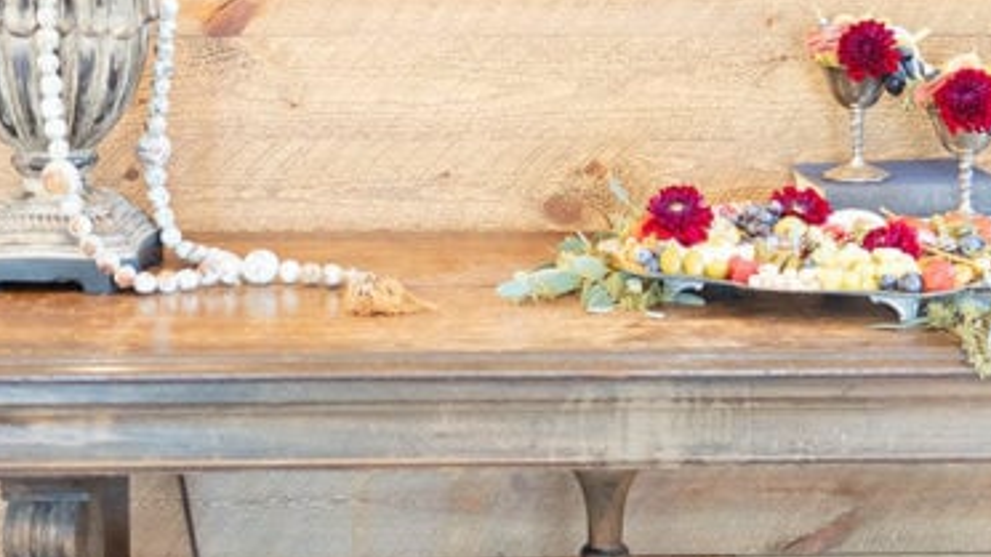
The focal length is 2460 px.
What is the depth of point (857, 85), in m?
2.57
